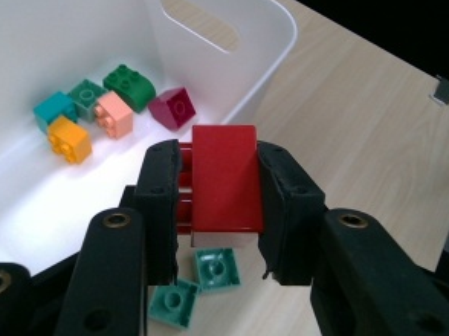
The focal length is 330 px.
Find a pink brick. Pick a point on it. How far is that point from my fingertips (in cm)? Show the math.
Where the fingertips would meet: at (214, 174), depth ~ 11.4 cm
Pink brick: at (115, 112), depth ~ 30.3 cm
Ahead = object depth - fingertip depth = 30.3 - 11.4 = 18.9 cm
Right of the fingertips ~ -7.4 cm
Down from the fingertips ~ -4.5 cm
Straight-line distance = sqrt(ahead**2 + right**2 + down**2) = sqrt(18.9**2 + (-7.4)**2 + (-4.5)**2) = 20.8 cm
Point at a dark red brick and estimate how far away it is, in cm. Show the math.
Position in the image: (171, 107)
Opposite edges: (157, 120), (190, 98)
Size in pixels = sqrt((190 - 157)**2 + (120 - 98)**2) = 40 px
Real size ~ 4.0 cm
Distance = focal length * real size / size in pixels = 330 * 4.0 / 40 = 33.0 cm
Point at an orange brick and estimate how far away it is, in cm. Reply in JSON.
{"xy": [69, 138], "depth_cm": 28.2}
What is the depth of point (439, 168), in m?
0.362
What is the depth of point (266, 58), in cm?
25.5
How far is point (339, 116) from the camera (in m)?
0.384
